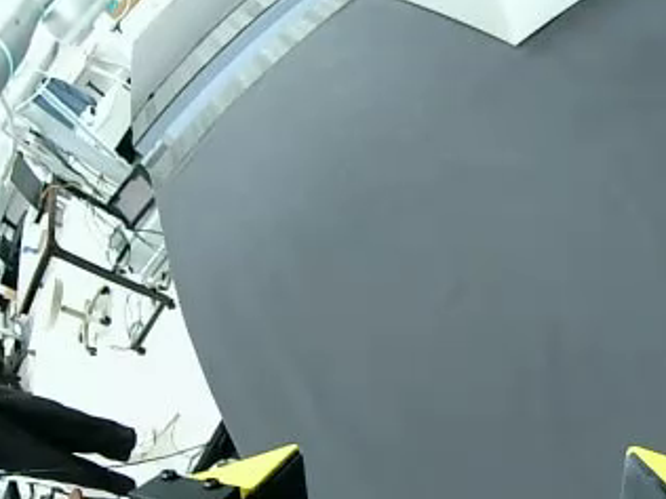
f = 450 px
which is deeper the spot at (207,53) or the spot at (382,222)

spot at (207,53)

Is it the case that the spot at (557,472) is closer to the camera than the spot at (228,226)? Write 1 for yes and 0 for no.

1

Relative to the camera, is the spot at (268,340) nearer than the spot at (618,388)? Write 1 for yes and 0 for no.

0

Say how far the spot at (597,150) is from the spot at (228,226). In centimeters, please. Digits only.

58.3

